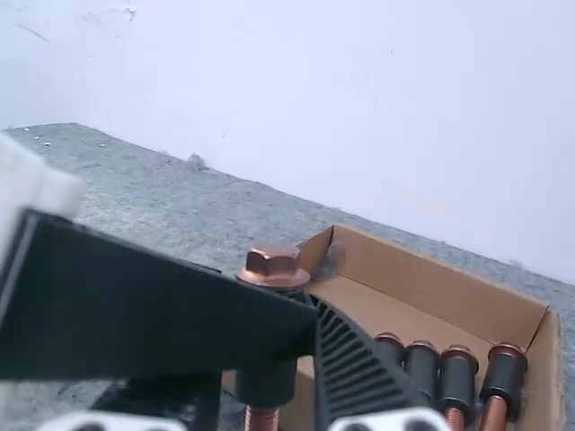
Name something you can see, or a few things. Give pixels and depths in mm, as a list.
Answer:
- white wall (314,90): 429 mm

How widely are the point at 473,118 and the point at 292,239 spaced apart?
0.647 feet

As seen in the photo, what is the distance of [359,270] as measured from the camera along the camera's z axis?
30.5 centimetres

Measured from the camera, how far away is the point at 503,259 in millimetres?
391

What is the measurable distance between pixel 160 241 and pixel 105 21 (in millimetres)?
372

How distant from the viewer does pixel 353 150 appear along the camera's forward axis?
0.428 m

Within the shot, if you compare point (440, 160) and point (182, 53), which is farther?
point (182, 53)

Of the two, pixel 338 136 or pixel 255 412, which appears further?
pixel 338 136

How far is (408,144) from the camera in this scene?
400mm

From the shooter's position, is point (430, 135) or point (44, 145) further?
point (44, 145)

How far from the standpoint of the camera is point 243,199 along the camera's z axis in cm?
44.2

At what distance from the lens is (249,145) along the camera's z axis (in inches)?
19.21

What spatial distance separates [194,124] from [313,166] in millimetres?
172

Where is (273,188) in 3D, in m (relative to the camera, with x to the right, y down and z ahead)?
(-0.028, -0.034, 0.489)

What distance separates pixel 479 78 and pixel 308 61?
0.548 feet

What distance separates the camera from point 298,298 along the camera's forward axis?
11.8 cm

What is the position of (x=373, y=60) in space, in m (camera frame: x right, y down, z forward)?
(0.074, -0.150, 0.392)

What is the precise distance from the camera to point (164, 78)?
51.8 centimetres
